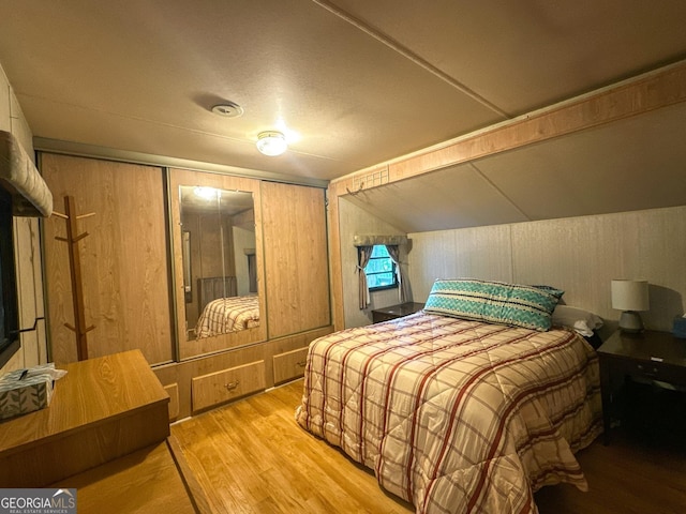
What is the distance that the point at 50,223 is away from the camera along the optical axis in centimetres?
210

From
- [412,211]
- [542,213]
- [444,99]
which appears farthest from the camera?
[412,211]

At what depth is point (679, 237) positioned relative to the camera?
2.22 meters

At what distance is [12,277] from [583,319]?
11.7ft

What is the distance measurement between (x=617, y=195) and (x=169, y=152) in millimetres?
3522

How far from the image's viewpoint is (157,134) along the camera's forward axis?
2094 mm

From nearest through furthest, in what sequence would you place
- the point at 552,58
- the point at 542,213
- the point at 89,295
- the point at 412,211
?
the point at 552,58, the point at 89,295, the point at 542,213, the point at 412,211

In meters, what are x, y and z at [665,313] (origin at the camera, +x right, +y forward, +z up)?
(2.43, 2.29, -0.42)

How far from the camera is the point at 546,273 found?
2898mm

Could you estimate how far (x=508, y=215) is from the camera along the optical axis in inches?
118

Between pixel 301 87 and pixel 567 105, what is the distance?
5.25ft

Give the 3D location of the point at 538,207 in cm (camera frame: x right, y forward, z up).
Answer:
(176, 273, 45)

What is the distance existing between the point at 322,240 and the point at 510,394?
98.7 inches

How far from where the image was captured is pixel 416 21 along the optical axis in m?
1.17

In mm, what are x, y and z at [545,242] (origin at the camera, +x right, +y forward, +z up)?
(1936, 2902, 139)

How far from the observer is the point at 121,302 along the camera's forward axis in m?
2.35

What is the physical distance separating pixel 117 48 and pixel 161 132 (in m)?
0.89

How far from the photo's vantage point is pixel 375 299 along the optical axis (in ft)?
12.7

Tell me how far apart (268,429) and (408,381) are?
1.37m

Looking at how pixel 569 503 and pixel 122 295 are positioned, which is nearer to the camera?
pixel 569 503

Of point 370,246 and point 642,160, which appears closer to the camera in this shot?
point 642,160

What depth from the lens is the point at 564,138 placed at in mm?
1960

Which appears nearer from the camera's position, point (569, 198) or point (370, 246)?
point (569, 198)
